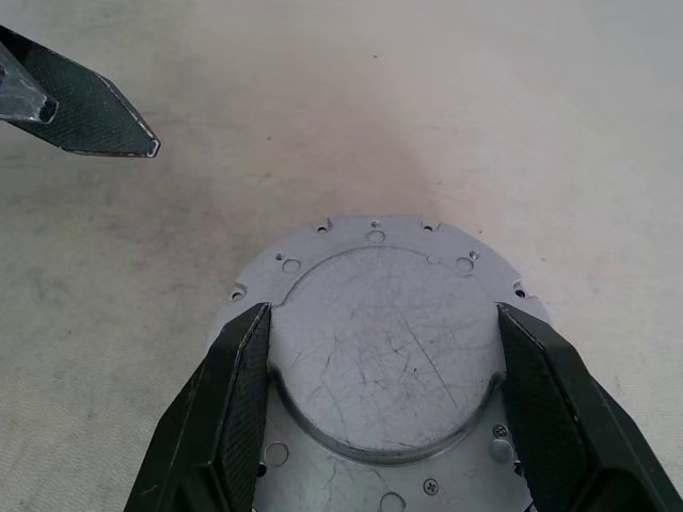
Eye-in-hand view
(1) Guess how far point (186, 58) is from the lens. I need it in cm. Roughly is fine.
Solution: Somewhere near 22 centimeters.
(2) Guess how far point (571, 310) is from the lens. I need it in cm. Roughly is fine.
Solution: Somewhere near 13 centimeters.
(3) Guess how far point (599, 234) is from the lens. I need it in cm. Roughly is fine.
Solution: Somewhere near 16 centimeters.
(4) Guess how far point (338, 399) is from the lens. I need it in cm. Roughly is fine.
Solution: Somewhere near 9 centimeters.
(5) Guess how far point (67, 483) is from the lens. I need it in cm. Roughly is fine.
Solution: Somewhere near 10 centimeters.
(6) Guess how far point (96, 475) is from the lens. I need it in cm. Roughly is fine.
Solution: Somewhere near 11 centimeters.
